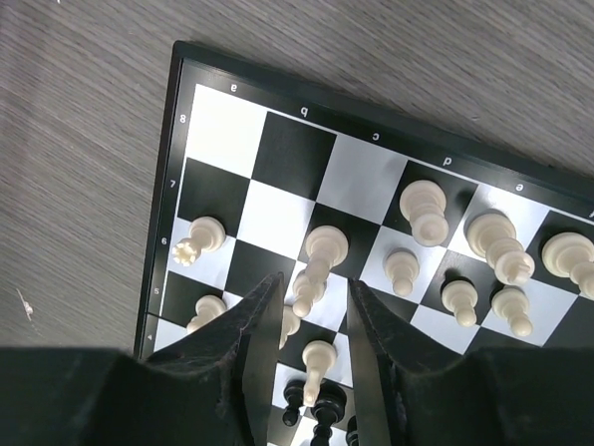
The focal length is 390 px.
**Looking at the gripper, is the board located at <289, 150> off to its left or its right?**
left

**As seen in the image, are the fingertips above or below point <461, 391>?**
above

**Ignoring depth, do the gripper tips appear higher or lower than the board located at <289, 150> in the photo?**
lower

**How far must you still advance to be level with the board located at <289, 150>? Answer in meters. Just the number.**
0.056

